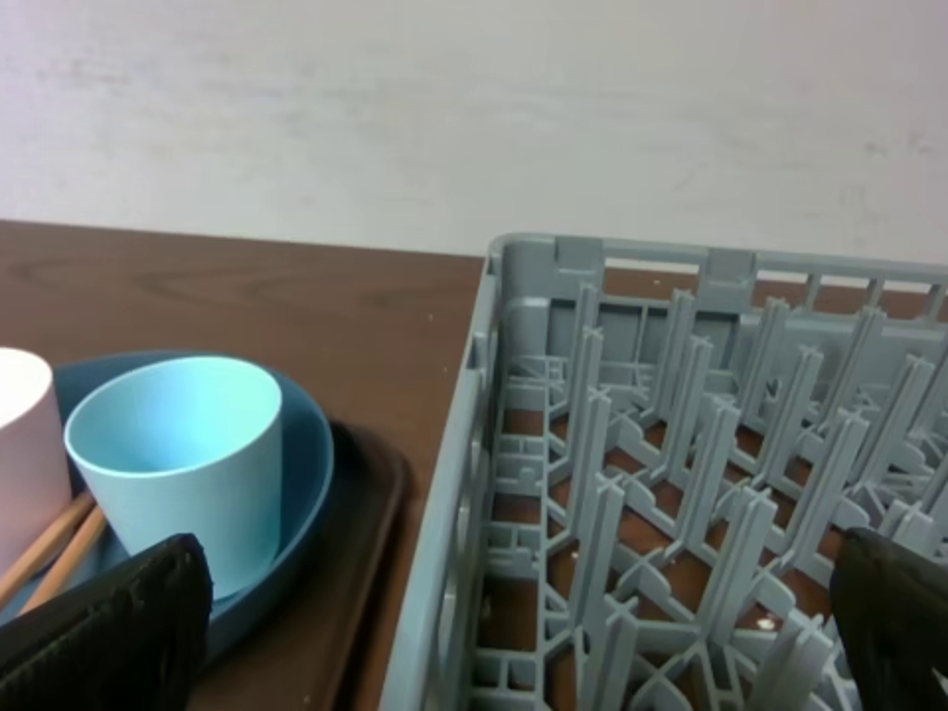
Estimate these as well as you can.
> Suppose the right side of the image were blacked out. Would the light blue cup be hidden?
no
> Viewed in portrait after an anticlockwise quarter-turn, does the brown tray located at (281,672) lie toward the bottom or top?
bottom
